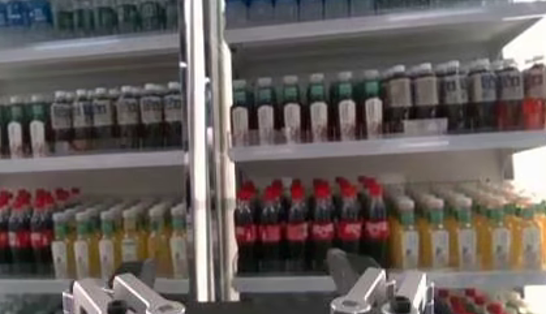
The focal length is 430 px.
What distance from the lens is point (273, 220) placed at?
1183mm

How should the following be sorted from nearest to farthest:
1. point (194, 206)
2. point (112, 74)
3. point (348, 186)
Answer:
point (194, 206), point (348, 186), point (112, 74)

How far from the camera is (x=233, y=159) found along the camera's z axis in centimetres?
118.3

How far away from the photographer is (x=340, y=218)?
1.176 meters

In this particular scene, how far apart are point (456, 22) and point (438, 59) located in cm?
31.5

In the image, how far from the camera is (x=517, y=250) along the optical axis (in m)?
1.142

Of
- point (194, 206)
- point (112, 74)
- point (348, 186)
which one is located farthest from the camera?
point (112, 74)

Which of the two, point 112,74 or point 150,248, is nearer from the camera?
point 150,248

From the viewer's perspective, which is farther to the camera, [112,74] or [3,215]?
[112,74]

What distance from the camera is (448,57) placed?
1.519 m

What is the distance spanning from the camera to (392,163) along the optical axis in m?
1.513

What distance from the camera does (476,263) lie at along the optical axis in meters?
1.148

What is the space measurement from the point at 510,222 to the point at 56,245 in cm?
123.9

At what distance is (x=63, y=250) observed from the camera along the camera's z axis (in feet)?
3.948

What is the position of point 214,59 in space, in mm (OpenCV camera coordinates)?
(-163, -267, 1184)

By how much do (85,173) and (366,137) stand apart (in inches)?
39.45

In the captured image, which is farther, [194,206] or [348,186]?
[348,186]

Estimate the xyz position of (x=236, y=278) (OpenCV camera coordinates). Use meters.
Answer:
(-0.100, 0.326, 1.149)

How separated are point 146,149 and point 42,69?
0.523 metres

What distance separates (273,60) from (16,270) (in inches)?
41.27

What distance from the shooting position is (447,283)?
1.125 metres

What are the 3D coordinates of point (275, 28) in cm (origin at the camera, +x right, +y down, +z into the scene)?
(0.4, -35.5, 120.8)

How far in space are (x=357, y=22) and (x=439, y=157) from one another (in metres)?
0.579
